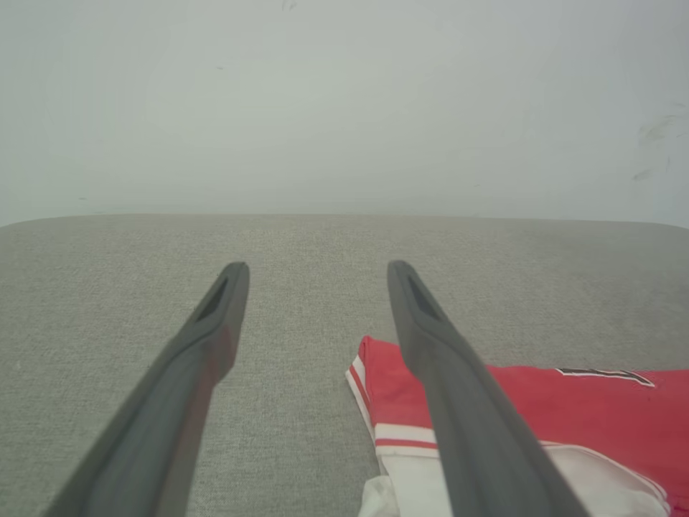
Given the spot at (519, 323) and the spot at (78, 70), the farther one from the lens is the spot at (78, 70).
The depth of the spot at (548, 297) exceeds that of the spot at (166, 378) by 28.5 cm.
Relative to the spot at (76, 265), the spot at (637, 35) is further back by 23.9 cm.
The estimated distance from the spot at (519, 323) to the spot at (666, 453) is 12.6 cm.
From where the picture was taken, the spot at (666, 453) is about 22.3 cm away.
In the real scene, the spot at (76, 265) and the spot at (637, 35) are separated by 89.7 cm, point to point.
